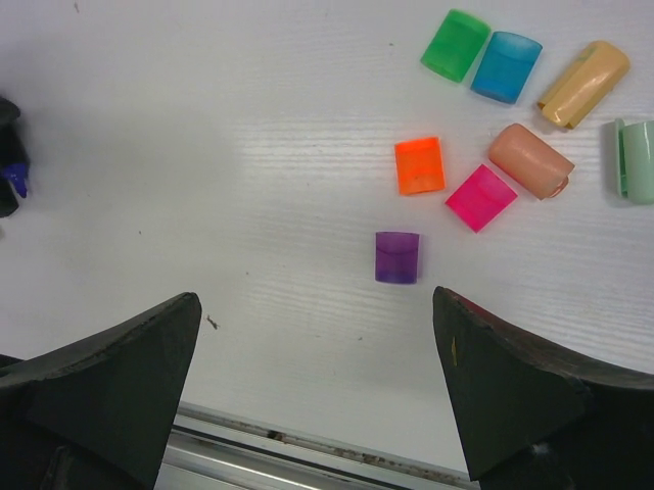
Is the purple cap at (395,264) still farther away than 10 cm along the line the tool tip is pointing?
no
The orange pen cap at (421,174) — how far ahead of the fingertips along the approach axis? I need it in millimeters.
roughly 100 mm
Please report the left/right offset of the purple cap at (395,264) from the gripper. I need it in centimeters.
4.6 cm right
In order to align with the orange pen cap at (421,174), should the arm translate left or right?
right
